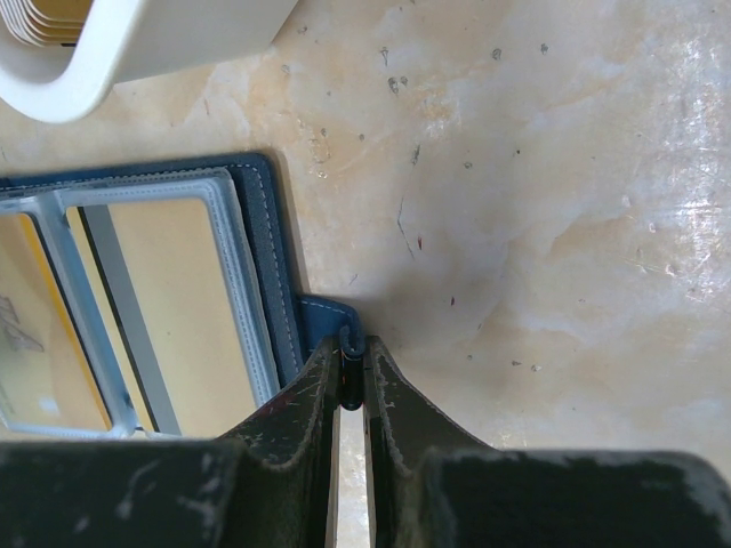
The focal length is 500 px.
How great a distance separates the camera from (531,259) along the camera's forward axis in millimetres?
126

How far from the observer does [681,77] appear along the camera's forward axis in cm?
10.2

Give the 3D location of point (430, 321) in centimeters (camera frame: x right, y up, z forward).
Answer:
(1.8, -1.4, 14.2)

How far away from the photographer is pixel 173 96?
0.465 feet

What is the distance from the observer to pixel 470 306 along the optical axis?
136 millimetres

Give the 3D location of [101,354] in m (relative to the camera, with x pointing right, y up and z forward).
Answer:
(-0.095, -0.029, 0.176)

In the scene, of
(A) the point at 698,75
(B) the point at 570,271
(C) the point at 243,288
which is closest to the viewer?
(A) the point at 698,75

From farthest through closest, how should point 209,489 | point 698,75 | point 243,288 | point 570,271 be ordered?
point 243,288 → point 570,271 → point 698,75 → point 209,489

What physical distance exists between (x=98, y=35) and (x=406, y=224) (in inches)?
3.25

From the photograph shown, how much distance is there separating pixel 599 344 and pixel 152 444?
0.398 ft

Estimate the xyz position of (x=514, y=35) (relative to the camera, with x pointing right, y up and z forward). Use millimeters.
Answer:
(33, 53, 109)

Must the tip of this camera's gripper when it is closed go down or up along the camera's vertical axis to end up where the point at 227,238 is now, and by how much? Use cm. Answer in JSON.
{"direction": "up", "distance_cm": 3.2}

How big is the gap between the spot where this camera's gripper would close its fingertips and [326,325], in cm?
1.1

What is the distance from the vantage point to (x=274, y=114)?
0.439 ft

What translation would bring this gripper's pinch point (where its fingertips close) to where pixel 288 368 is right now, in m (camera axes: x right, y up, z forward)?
(-0.021, -0.008, 0.008)

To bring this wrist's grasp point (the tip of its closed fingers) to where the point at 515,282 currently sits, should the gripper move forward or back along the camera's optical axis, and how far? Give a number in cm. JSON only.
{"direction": "back", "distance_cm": 1.9}

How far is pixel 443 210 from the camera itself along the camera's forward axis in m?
0.128

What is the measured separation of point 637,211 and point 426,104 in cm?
5.6

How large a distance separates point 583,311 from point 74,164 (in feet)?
0.534

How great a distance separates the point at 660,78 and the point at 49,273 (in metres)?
0.186

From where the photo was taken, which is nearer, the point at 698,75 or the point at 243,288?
the point at 698,75

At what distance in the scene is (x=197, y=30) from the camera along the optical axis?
0.089 meters

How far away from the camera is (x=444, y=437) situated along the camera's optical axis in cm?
7.7

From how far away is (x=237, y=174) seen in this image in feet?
0.456

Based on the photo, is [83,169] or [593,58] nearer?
[593,58]

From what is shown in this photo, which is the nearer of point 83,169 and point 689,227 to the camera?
point 689,227
